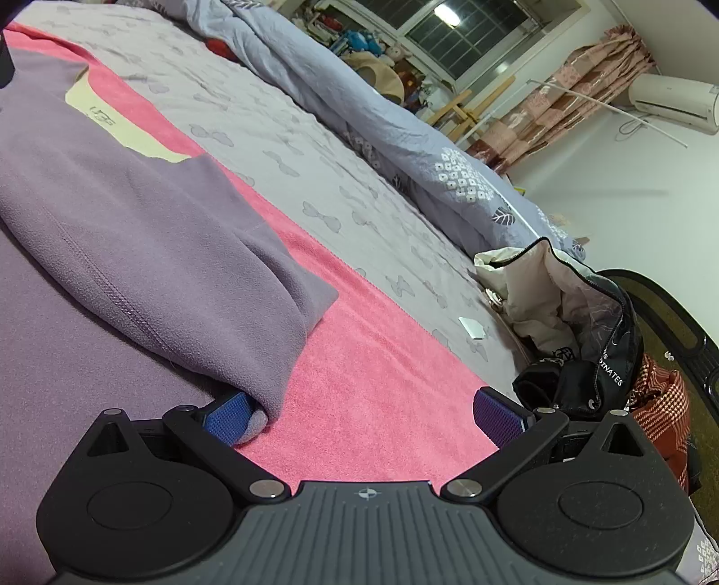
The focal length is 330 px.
Q: Out of the surface at (626, 212) and the surface at (384, 370), which one is the farther away? Tell me briefly.
A: The surface at (626, 212), it's more distant.
Q: Out of the surface at (292, 211) and the surface at (528, 510), which one is the farther away? Tell me briefly.
A: The surface at (292, 211), it's more distant.
Q: Out of the surface at (451, 147) and the surface at (526, 182), which one is the farther away? Tell me briefly.
A: The surface at (526, 182), it's more distant.
Q: Estimate depth: the surface at (255, 270). Give it in millimeters. A rough figure will do. Tell me briefly.
A: Maybe 155 millimeters.
Q: How far apart are the surface at (255, 270) and the surface at (292, 211) in real space, point to point in millimeters? A rough figure will do. Tell me briefly.
A: Around 191 millimeters, point to point.
